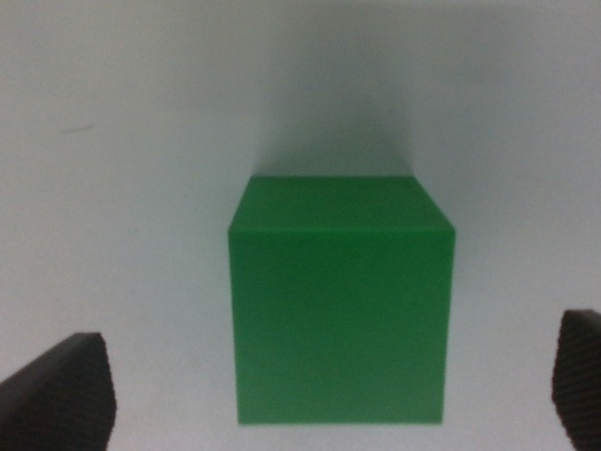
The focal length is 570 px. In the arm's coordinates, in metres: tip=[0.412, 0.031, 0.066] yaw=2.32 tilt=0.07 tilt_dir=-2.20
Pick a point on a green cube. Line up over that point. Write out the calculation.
Green cube: at (342, 301)
Going straight down, the gripper lands at: (328, 329)
Offset right in the picture ≈ 0.004 m
Offset up in the picture ≈ 0.007 m
Picture right, in the arm's axes = (cos(yaw), sin(yaw)) = (cos(2.32), sin(2.32)) = (-0.681, 0.732)
Picture up, in the arm's axes = (-sin(yaw), cos(yaw)) = (-0.732, -0.681)
Move = offset right × picture right + offset up × picture up = 0.004 × (-0.681, 0.732) + 0.007 × (-0.732, -0.681) = (-0.008, -0.002) m
Goal = tip + move = (0.412, 0.031) + (-0.008, -0.002) = (0.404, 0.029) m
Length of the move = √((-0.008)² + (-0.002)²) = 0.008 m
Already lined up (within 0.02 m)? 0.008 < 0.02, so yes
